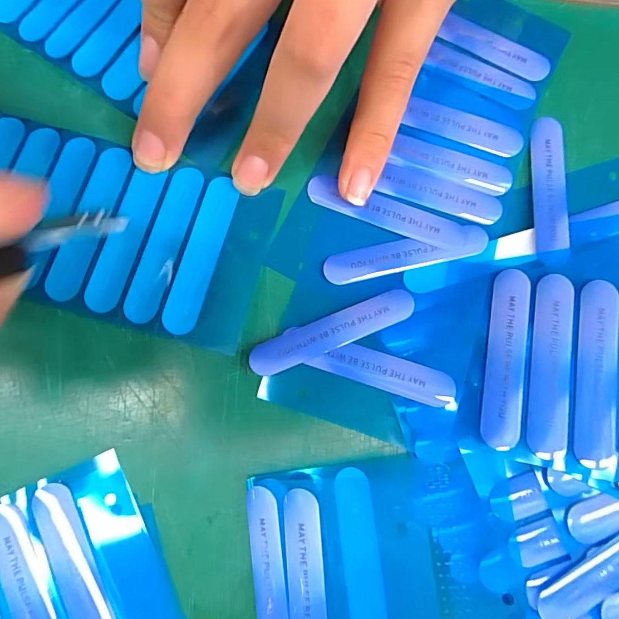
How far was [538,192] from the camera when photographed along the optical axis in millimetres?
137

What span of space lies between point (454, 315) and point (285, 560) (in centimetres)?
8.3

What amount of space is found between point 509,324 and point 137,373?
111mm

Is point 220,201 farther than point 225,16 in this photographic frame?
Yes

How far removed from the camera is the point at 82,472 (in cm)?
12.6

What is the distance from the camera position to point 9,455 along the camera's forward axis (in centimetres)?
12.7

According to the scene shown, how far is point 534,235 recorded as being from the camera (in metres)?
0.14

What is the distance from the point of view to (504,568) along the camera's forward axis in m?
0.12

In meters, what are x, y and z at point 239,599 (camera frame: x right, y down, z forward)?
(-0.020, 0.082, 0.122)

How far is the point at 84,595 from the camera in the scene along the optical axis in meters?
0.12

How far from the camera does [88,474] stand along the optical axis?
12.5 centimetres

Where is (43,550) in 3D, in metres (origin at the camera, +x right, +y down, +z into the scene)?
(-0.072, 0.065, 0.118)

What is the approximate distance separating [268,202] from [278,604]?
11.5cm

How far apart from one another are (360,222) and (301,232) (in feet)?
0.06

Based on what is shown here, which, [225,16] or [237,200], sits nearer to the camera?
[225,16]

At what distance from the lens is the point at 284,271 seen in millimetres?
136

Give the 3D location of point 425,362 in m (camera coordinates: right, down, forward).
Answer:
(0.034, 0.015, 0.125)

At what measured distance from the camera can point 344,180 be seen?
0.437ft

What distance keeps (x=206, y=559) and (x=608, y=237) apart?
0.16 m

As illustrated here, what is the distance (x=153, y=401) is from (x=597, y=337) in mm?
129

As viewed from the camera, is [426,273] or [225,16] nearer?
[225,16]
